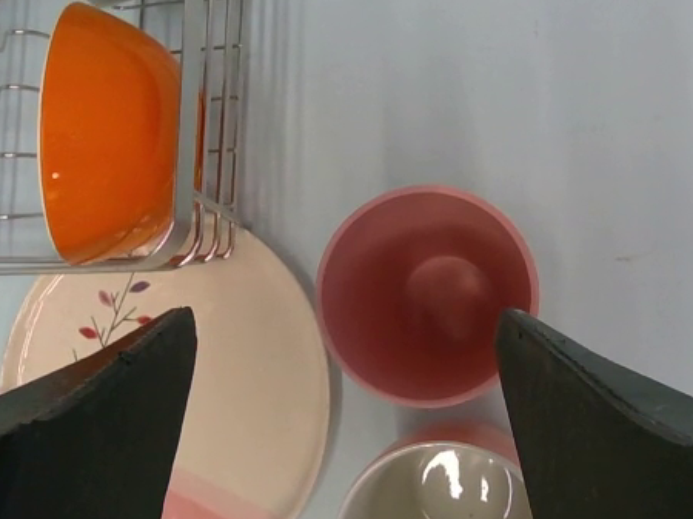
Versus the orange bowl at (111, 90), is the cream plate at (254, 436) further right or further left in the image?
right
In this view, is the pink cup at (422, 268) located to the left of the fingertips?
nope
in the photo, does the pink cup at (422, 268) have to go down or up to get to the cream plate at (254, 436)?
down
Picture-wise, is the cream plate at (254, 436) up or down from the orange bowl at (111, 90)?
down
